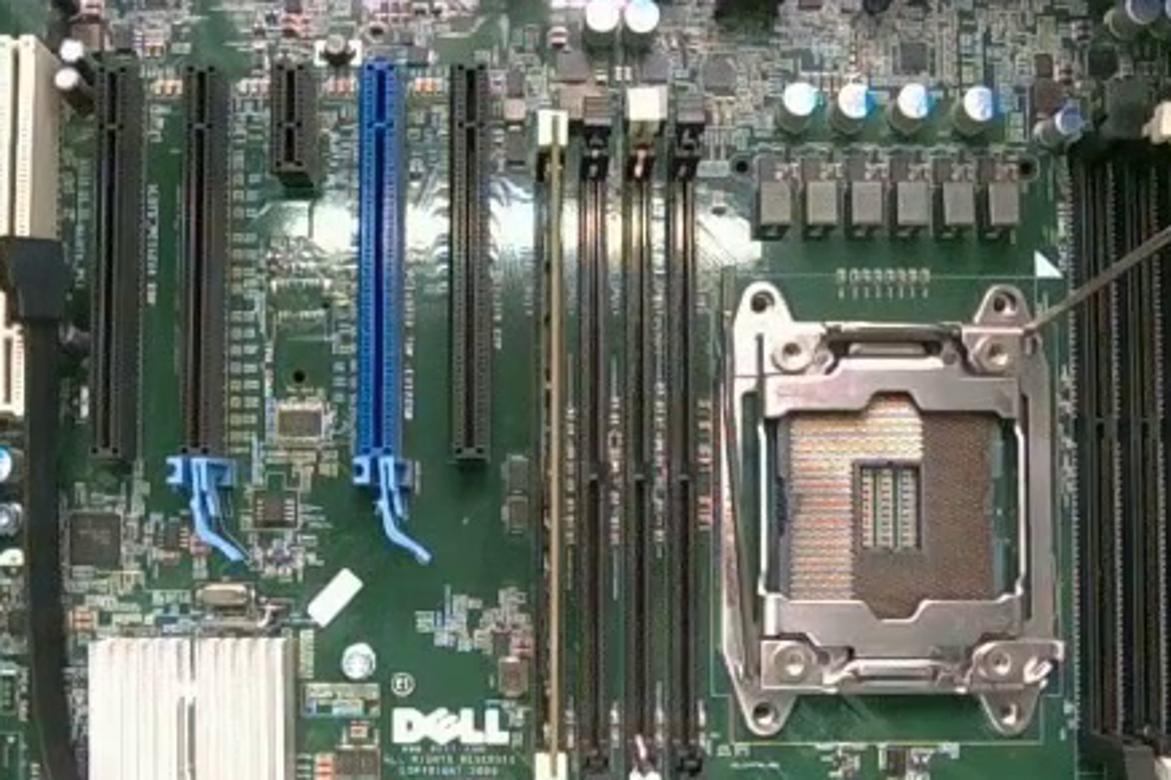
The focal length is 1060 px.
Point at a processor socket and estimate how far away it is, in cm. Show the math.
Pixel: (882, 448)
Endpoints: (890, 325), (890, 692)
Span in pixels = 692 - 325 = 367 px
True span ~ 8.3 cm
Distance from the camera = focal length * true span / span in pixels = 1060 * 8.3 / 367 = 24.0 cm
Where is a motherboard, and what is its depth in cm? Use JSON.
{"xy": [590, 416], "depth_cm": 24.2}
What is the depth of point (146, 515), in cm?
24.4
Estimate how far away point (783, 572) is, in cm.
23.9
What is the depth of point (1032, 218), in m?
0.244
